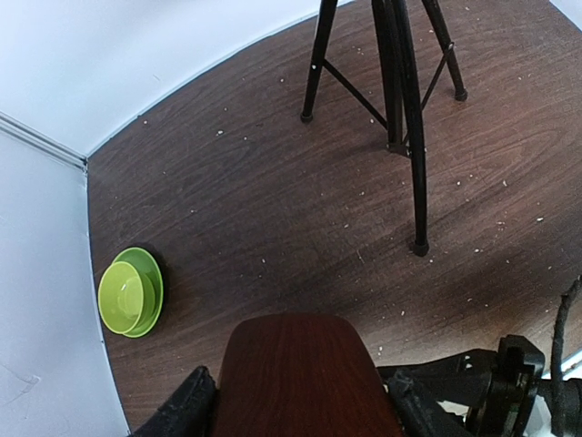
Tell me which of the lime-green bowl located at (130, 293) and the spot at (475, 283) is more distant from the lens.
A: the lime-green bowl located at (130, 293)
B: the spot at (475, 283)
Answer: A
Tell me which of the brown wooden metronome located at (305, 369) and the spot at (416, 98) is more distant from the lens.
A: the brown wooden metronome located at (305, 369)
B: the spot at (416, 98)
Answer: B
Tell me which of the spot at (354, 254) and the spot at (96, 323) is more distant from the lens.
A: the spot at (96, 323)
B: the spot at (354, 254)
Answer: A
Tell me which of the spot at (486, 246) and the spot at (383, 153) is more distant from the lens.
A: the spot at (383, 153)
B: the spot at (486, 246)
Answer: A
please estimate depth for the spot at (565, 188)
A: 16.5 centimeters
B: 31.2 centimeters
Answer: B
